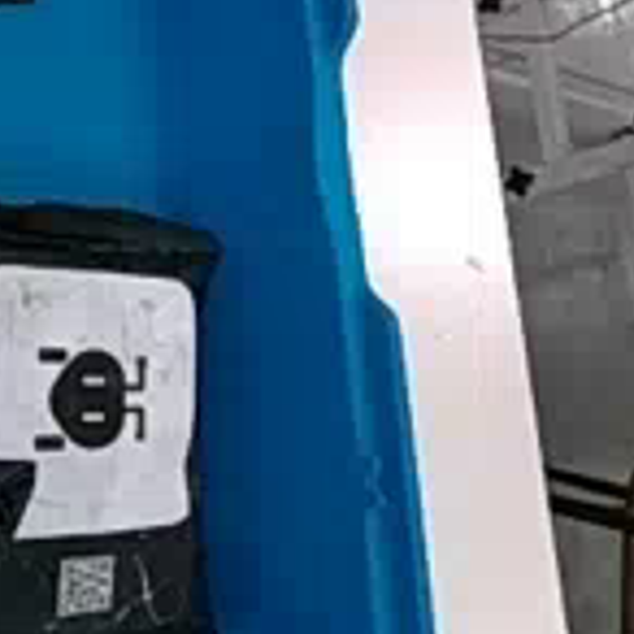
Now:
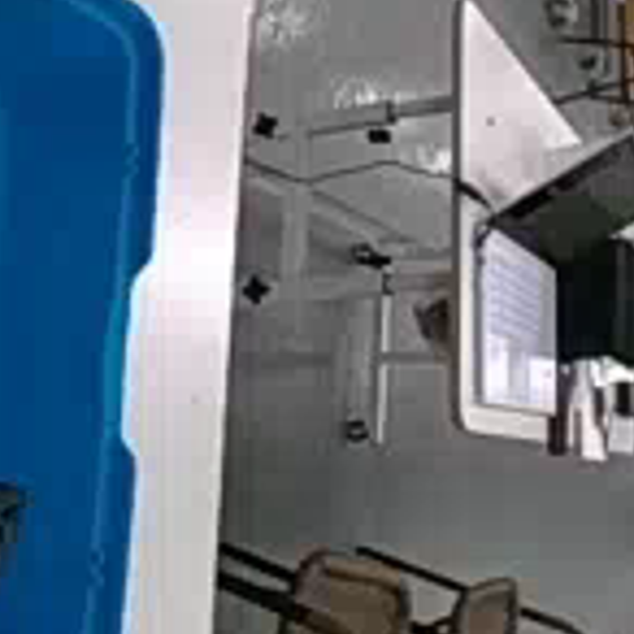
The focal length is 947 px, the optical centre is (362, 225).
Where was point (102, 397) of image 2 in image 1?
[328, 231]
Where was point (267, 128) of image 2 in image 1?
[493, 2]
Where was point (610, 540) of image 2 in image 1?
out of view
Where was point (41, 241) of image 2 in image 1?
[205, 40]
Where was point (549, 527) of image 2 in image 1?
out of view
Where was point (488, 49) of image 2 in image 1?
out of view
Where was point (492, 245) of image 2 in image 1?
out of view
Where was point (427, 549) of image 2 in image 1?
out of view
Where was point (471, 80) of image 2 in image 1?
out of view
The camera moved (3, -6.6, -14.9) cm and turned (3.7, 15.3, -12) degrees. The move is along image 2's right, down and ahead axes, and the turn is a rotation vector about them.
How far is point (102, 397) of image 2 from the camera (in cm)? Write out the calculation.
Match in image 1: (328, 231)
Lens distortion: small
Without the rotation = (328, 231) rotated by (-3.7, -15.3, 12) degrees = (60, 259)
Parallax in y = 259 - 397 = -138 px
Pixels from centre = 259 - 225 = 34 px
Depth = (focal length * move down - pixels from centre * move ahead) / parallax = (947 * (-6.6) - 34 * (-14.9)) / (-138) = (-6250.2 - (-506.6)) / (-138) = -5743.6 / (-138) = 41.6 cm
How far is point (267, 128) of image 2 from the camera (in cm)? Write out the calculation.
Match in image 1: (493, 2)
Lens distortion: small
Without the rotation = (493, 2) rotated by (-3.7, -15.3, 12) degrees = (277, 72)
Parallax in y = 72 - 128 = -56 px
Pixels from centre = 72 - 225 = -153 px
Depth = (focal length * move down - pixels from centre * move ahead) / parallax = (947 * (-6.6) - (-153) * (-14.9)) / (-56) = (-6250.2 - 2279.7) / (-56) = -8529.9 / (-56) = 152.3 cm
